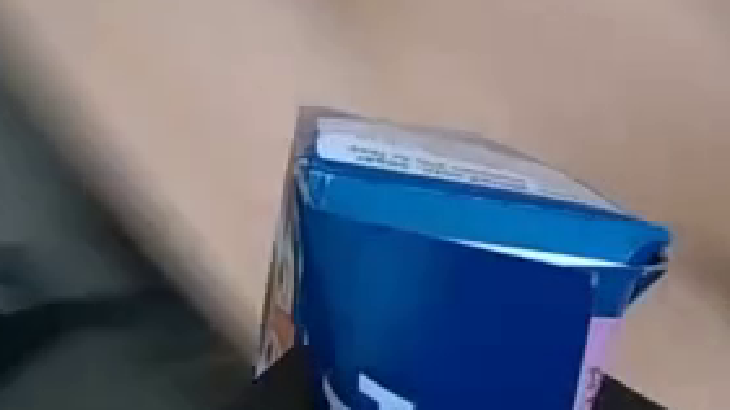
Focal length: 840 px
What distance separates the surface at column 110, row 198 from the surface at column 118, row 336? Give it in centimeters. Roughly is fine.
6 centimeters

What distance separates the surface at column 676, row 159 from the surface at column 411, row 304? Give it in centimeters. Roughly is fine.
21 centimeters

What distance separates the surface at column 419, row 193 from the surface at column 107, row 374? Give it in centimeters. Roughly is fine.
24 centimeters

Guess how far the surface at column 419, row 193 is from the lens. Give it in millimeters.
77 millimeters

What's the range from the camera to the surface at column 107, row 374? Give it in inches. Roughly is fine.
11 inches

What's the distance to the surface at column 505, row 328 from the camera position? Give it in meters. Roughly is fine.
0.07 meters

